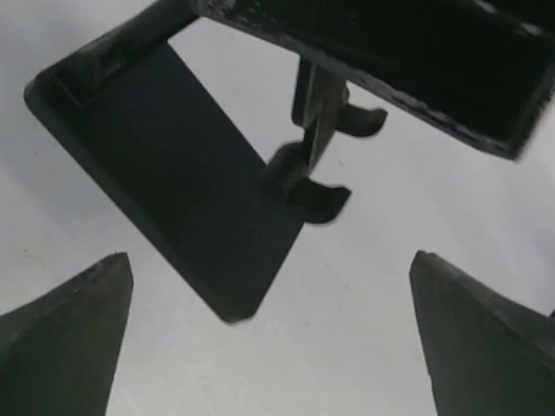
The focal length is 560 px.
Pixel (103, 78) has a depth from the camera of 18.9 centimeters.
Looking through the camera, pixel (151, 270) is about 32.2 centimeters away.
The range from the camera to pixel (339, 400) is 36.7 centimeters.
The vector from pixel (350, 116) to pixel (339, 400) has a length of 22.7 centimeters.
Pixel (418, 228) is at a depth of 42.7 centimeters.
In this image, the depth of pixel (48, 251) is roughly 29.6 centimeters.
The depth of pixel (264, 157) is 37.3 centimeters.
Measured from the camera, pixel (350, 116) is 20.4 centimeters away.
